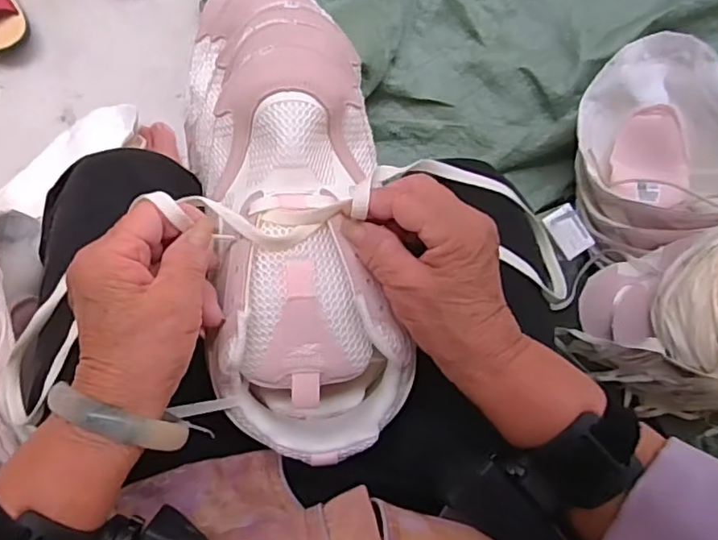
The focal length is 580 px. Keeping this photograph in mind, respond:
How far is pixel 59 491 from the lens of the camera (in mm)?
238

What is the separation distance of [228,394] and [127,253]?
0.351ft

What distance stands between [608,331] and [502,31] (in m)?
0.43

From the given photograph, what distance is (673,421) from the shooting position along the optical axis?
0.81m

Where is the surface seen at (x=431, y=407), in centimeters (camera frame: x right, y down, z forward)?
(4.5, 8.7, 36.9)

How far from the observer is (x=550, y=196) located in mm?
773

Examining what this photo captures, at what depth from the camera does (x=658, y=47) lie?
67.7cm

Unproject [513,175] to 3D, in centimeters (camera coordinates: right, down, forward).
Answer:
(20.4, -12.6, 79.1)

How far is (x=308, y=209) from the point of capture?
32.4cm

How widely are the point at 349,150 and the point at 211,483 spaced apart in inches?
8.61

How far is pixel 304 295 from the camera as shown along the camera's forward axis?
321 millimetres

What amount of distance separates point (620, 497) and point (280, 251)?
0.675 ft

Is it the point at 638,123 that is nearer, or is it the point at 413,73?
the point at 638,123

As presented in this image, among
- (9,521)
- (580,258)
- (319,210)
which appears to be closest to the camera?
(9,521)

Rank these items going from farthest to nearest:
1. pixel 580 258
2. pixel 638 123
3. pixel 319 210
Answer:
pixel 580 258 → pixel 638 123 → pixel 319 210

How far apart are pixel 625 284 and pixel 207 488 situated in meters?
0.53

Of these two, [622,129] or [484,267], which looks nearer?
[484,267]

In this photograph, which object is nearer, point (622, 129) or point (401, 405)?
point (401, 405)

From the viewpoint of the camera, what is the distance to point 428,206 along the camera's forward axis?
11.80 inches

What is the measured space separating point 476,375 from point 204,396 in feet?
0.52

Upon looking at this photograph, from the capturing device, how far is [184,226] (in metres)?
0.30

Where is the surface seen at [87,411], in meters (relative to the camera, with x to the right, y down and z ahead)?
(-0.119, 0.062, 0.246)

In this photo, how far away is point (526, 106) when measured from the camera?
80.5 cm
